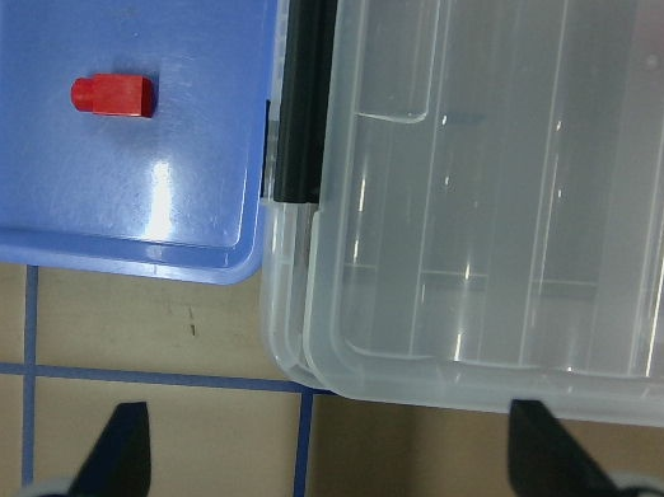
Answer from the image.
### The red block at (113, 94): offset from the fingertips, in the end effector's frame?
0.147 metres left, 0.104 metres up, 0.309 metres forward

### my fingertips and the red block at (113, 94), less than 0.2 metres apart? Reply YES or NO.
NO

